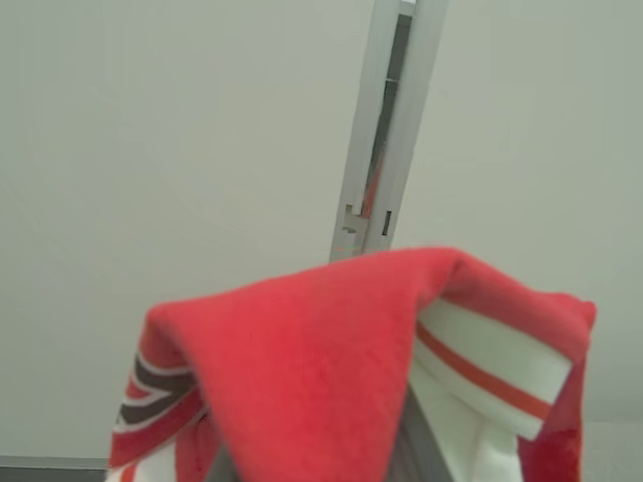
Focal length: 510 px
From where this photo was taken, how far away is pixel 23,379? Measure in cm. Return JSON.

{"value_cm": 67.8}

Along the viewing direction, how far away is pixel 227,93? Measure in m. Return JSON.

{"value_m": 0.630}

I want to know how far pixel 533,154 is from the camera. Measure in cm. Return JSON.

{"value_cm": 70.7}

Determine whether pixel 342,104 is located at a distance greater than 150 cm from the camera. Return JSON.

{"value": false}

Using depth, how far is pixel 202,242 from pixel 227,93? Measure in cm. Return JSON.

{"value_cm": 18.9}

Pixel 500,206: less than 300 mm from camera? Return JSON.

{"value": false}

